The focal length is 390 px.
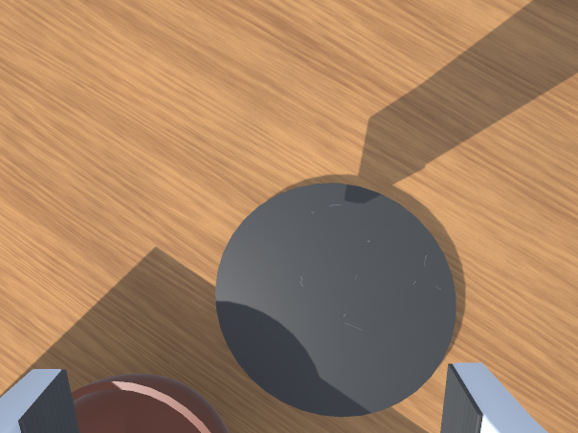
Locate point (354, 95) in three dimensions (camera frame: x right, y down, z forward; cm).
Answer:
(2.4, -4.5, 14.0)

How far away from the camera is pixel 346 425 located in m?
0.155

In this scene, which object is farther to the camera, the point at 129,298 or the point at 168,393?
the point at 129,298

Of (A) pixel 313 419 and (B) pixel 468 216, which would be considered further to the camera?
(A) pixel 313 419

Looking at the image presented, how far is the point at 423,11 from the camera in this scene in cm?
13.3

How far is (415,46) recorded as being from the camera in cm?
13.4

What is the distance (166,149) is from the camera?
0.157 meters

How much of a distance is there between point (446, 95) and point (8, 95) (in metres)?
0.182

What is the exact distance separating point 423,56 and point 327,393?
13.0 cm

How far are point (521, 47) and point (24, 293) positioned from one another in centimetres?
22.6

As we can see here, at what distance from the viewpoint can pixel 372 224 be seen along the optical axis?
0.140 meters

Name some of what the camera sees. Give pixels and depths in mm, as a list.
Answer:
- coaster (335, 299): 146 mm

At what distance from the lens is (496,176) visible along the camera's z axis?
0.134 metres

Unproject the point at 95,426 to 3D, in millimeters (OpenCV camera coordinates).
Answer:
(-82, 89, 165)

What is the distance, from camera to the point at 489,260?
0.138m

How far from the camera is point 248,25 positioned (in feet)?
0.476
